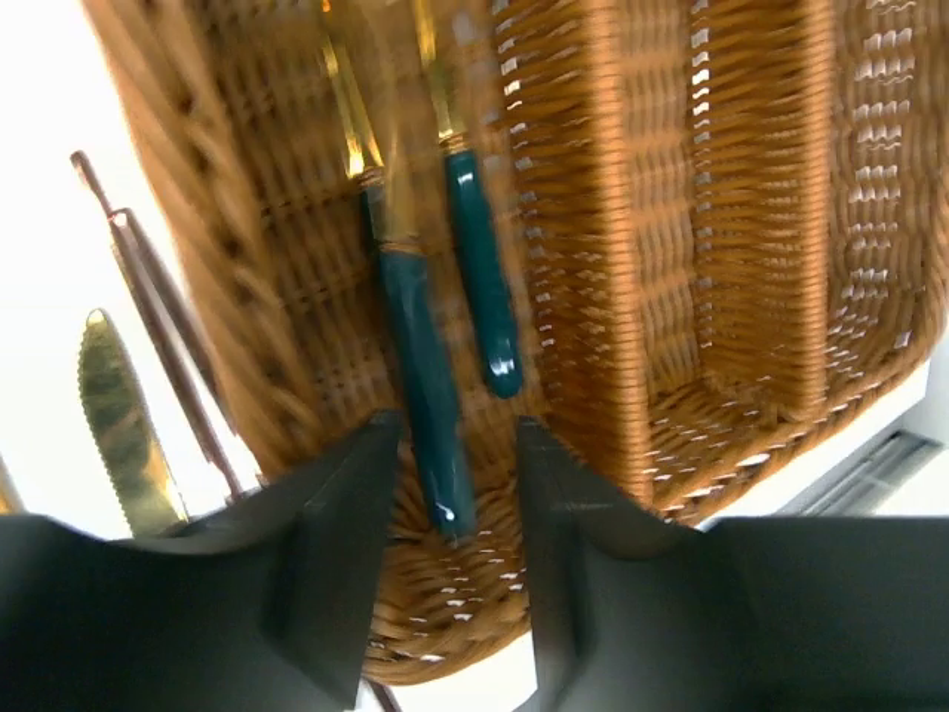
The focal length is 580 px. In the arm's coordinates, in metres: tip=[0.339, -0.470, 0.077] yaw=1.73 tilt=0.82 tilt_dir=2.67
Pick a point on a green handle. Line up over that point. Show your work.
Green handle: pixel (430, 401)
Where the gripper would land: (383, 385)
Gap right in the picture ≈ 0.012 m
Gap up in the picture ≈ -0.004 m
Picture right, in the arm's axes = (cos(yaw), sin(yaw)) = (cos(1.73), sin(1.73)) = (-0.159, 0.987)
Picture up, in the arm's axes = (-sin(yaw), cos(yaw)) = (-0.987, -0.159)
Move = gap right × picture right + gap up × picture up = 0.012 × (-0.159, 0.987) + (-0.004) × (-0.987, -0.159) = (0.002, 0.012) m
New position = tip + move = (0.339, -0.470) + (0.002, 0.012) = (0.341, -0.458) m
Distance to move = √(0.002² + 0.012²) = 0.012 m
Already lined up (within 0.02 m)? 0.012 < 0.02, so yes
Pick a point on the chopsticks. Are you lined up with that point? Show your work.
Chopsticks: pixel (163, 327)
Where the gripper would land: (383, 385)
Gap right in the picture ≈ -0.059 m
Gap up in the picture ≈ 0.023 m
Picture right, in the arm's axes = (cos(yaw), sin(yaw)) = (cos(1.73), sin(1.73)) = (-0.159, 0.987)
Picture up, in the arm's axes = (-sin(yaw), cos(yaw)) = (-0.987, -0.159)
Move = gap right × picture right + gap up × picture up = -0.059 × (-0.159, 0.987) + 0.023 × (-0.987, -0.159) = (-0.013, -0.062) m
New position = tip + move = (0.339, -0.470) + (-0.013, -0.062) = (0.326, -0.532) m
Distance to move = √((-0.013)² + (-0.062)²) = 0.063 m
Lined up (within 0.02 m)? 0.063 ≥ 0.02, so no
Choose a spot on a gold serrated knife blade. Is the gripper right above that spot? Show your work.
Gold serrated knife blade: pixel (119, 423)
Where the gripper would land: (383, 385)
Gap right in the picture ≈ -0.072 m
Gap up in the picture ≈ -0.003 m
Picture right, in the arm's axes = (cos(yaw), sin(yaw)) = (cos(1.73), sin(1.73)) = (-0.159, 0.987)
Picture up, in the arm's axes = (-sin(yaw), cos(yaw)) = (-0.987, -0.159)
Move = gap right × picture right + gap up × picture up = -0.072 × (-0.159, 0.987) + (-0.003) × (-0.987, -0.159) = (0.014, -0.071) m
New position = tip + move = (0.339, -0.470) + (0.014, -0.071) = (0.353, -0.541) m
Distance to move = √(0.014² + (-0.071)²) = 0.072 m
Lined up (within 0.02 m)? 0.072 ≥ 0.02, so no
